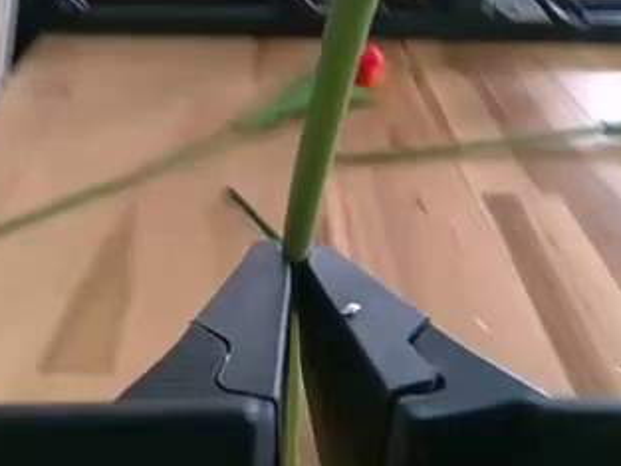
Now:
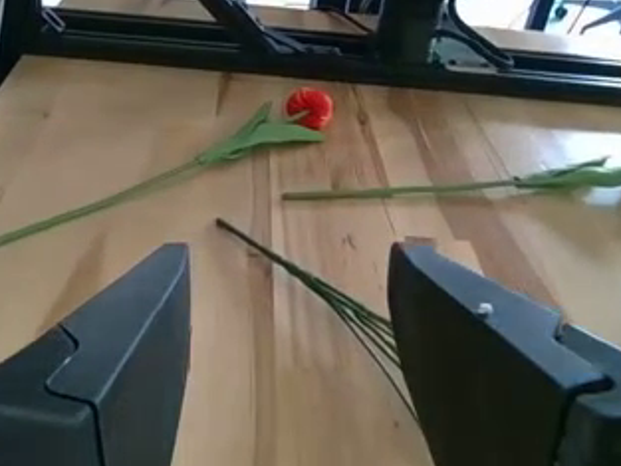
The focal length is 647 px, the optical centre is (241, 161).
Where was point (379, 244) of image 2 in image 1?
[454, 205]
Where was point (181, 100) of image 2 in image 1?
[214, 68]
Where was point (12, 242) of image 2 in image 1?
[31, 225]
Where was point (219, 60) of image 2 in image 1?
[253, 24]
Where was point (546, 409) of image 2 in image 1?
on the gripper
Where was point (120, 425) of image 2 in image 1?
on the gripper
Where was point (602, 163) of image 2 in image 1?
out of view
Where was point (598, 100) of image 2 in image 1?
out of view
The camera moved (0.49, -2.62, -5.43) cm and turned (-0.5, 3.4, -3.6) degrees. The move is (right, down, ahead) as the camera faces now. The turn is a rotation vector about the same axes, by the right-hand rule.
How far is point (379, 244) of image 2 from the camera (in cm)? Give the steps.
In image 1: (454, 205)
Lens distortion: small
Without the rotation = (454, 205) rotated by (0.5, -3.4, 3.6) degrees = (409, 210)
Parallax in y = 210 - 244 = -34 px
Pixels from centre = 210 - 161 = 49 px
Depth = (focal length * move down - pixels from centre * move ahead) / parallax = (647 * (-2.62) - 49 * (-5.43)) / (-34) = (-1695.14 - (-266.07)) / (-34) = -1429.07 / (-34) = 42.0 cm
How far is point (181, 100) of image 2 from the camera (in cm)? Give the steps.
In image 1: (214, 68)
Lens distortion: small
Without the rotation = (214, 68) rotated by (0.5, -3.4, 3.6) degrees = (181, 59)
Parallax in y = 59 - 100 = -41 px
Pixels from centre = 59 - 161 = -102 px
Depth = (focal length * move down - pixels from centre * move ahead) / parallax = (647 * (-2.62) - (-102) * (-5.43)) / (-41) = (-1695.14 - 553.86) / (-41) = -2249 / (-41) = 54.9 cm
